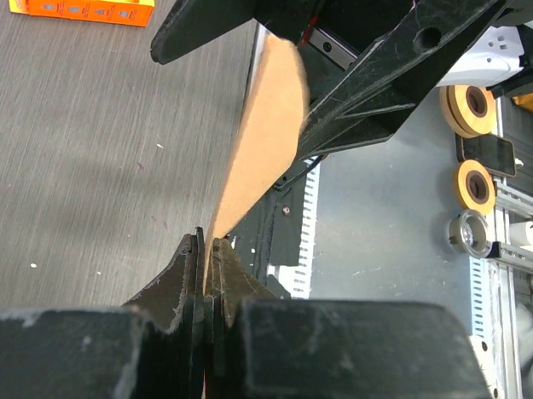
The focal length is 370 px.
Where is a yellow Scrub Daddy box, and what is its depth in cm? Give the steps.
Position in the image: (101, 6)
Edges: (9, 8), (153, 8)
Size in the image = 153 - 9 = 144 px
Physical size: about 15.4 cm
Distance = focal length * physical size / size in the image = 370 * 15.4 / 144 = 39.6 cm
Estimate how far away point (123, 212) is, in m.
0.403
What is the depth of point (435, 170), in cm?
64.2
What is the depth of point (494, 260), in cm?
64.9
